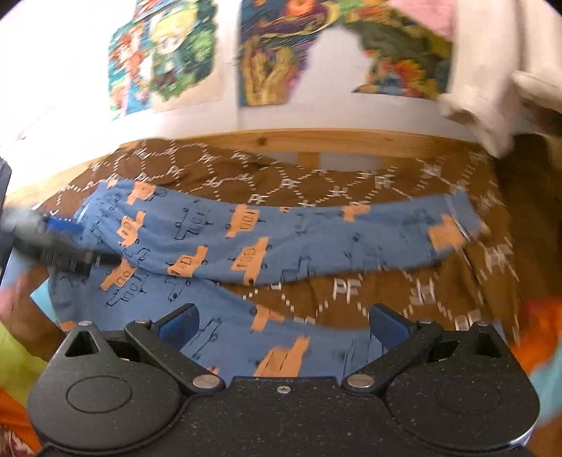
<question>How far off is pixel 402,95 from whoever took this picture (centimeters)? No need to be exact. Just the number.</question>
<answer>49</answer>
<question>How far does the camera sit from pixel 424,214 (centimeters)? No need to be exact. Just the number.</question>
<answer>33</answer>
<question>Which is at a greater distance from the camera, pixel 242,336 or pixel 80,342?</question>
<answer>pixel 242,336</answer>
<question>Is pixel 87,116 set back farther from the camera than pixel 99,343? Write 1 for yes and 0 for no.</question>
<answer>1</answer>
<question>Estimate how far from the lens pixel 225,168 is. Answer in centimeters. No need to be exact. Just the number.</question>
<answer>52</answer>
